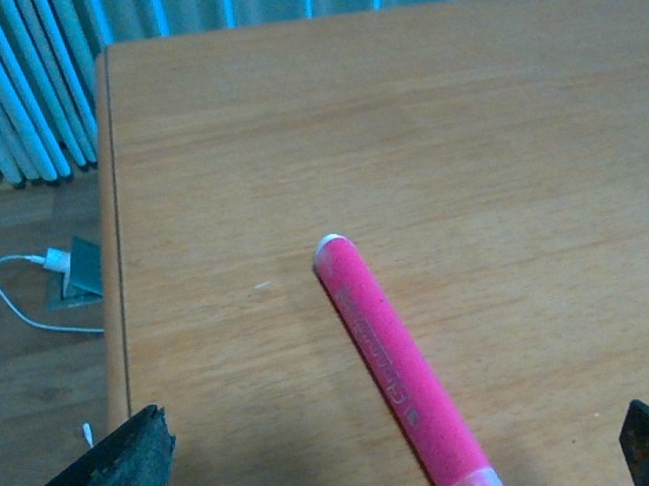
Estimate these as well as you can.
**Question:** lateral delta fingertips to the marker located at [412, 394]
(in inches) Count left as positive.
**Answer:** -0.5

**Question:** How much reach is still needed along the approach axis to get level with the marker located at [412, 394] (inches)?
**Answer:** 1.8

